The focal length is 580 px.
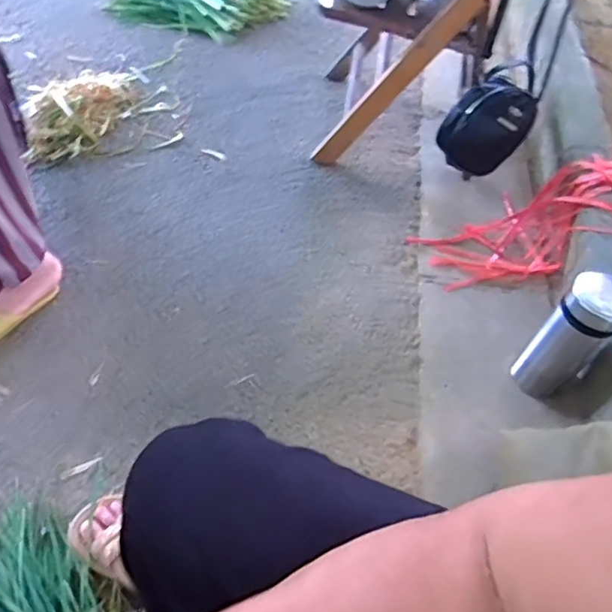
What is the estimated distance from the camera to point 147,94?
53.77 inches

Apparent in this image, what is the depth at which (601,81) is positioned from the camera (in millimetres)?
1370

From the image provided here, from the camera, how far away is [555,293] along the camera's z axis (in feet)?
3.59

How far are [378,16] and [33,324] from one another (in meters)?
0.84

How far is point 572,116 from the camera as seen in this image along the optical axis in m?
1.30

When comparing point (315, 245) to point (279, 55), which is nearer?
point (315, 245)

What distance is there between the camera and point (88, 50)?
145.6 centimetres

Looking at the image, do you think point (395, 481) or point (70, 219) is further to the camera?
point (70, 219)

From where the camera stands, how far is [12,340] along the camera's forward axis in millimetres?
946

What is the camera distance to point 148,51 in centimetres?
147.2

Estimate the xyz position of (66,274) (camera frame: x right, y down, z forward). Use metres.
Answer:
(-0.442, -0.058, 1.036)

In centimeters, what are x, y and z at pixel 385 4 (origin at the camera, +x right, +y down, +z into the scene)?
(14.7, -56.2, 107.1)

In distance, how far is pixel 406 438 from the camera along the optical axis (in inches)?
35.15

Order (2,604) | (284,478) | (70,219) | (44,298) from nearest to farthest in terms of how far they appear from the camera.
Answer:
(284,478) → (2,604) → (44,298) → (70,219)

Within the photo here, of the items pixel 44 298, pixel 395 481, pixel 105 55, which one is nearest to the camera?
pixel 395 481

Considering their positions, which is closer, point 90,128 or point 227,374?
point 227,374

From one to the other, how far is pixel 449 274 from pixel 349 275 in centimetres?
18.8

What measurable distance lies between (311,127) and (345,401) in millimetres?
691

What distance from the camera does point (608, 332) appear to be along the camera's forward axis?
2.614 feet

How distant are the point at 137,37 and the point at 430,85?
78.4cm

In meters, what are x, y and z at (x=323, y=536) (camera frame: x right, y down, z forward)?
(0.011, 0.153, 0.389)

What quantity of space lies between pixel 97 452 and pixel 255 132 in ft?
2.62

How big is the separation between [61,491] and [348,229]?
2.286 ft
